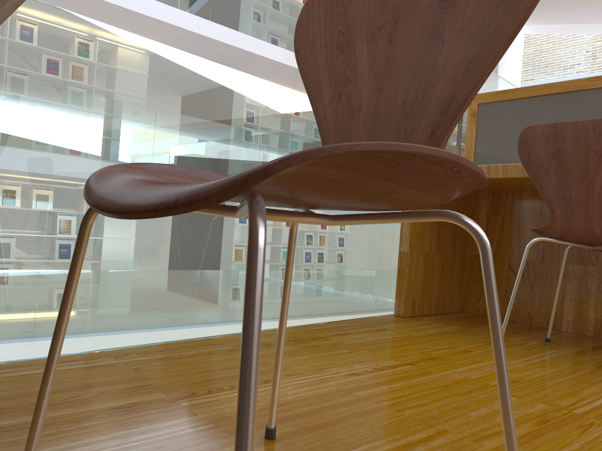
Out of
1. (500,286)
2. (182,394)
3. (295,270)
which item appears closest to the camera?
(182,394)

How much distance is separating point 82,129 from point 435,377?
1.00 metres

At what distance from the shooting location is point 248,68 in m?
8.19

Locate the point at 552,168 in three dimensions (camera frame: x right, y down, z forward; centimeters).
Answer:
(72, -16, 149)

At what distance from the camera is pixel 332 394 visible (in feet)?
3.46

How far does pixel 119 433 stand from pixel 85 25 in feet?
2.89

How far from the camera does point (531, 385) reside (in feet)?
4.06

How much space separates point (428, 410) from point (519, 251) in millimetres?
1413

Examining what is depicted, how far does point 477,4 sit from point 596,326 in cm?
180

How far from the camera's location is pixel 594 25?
8.92 meters

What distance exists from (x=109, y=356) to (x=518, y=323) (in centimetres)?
166

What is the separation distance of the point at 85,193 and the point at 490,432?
30.7 inches

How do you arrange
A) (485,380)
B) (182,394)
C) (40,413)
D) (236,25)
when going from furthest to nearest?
(236,25)
(485,380)
(182,394)
(40,413)

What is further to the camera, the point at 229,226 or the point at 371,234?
the point at 371,234

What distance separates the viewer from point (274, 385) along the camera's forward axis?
0.79m

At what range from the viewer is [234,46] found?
723 centimetres

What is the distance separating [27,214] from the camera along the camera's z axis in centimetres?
110

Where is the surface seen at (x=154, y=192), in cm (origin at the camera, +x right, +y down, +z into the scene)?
(-12, -3, 42)

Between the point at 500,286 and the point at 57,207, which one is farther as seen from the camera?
the point at 500,286

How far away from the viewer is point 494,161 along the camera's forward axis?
2374 millimetres

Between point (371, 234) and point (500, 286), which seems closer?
point (371, 234)

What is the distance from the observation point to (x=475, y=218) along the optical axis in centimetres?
238

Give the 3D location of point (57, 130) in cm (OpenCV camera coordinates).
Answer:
(-53, -21, 114)
